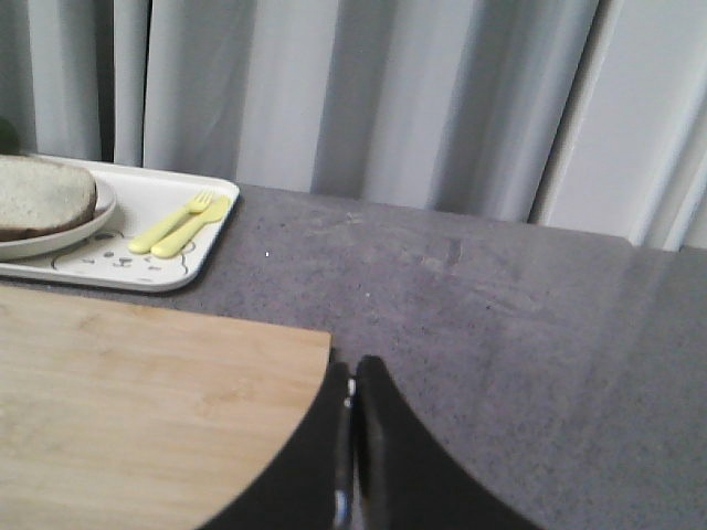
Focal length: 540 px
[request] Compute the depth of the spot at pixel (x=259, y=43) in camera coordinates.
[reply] It's roughly 67.7cm from the lens.
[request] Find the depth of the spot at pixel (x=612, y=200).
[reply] The spot at pixel (x=612, y=200) sits about 70.8cm away.
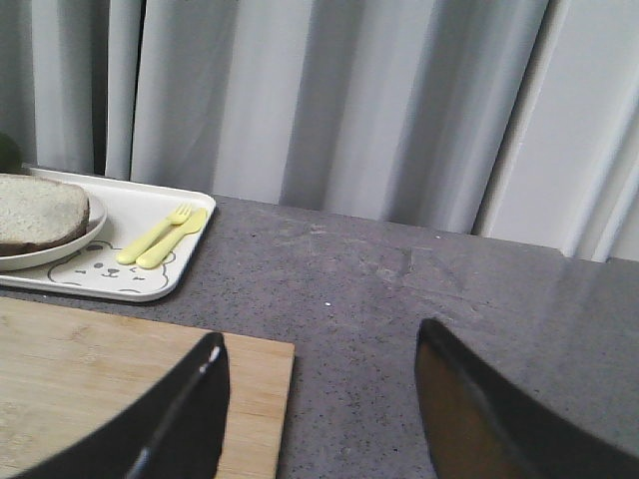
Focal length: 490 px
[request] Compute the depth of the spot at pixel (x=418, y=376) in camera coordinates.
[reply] It's roughly 11.0cm from the lens.
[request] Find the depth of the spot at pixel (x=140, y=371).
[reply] The spot at pixel (x=140, y=371) sits about 36.7cm away.
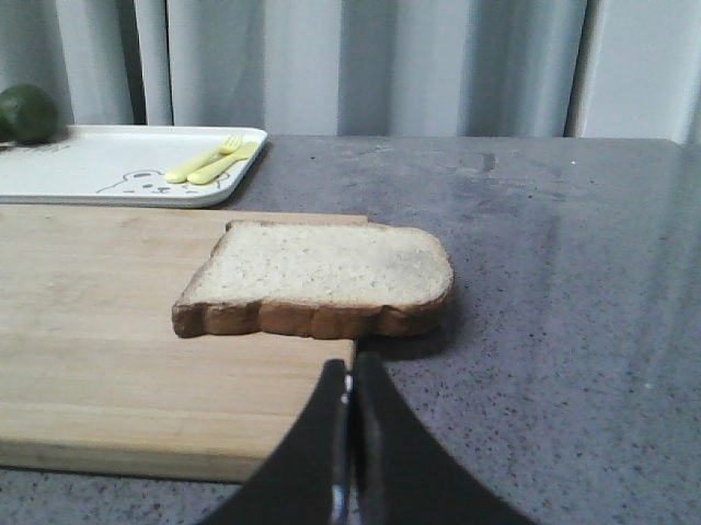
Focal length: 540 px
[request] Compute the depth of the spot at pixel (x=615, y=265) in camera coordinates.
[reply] It's roughly 36.6cm from the lens.
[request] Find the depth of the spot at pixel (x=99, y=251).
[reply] The spot at pixel (x=99, y=251) sits about 34.6cm away.
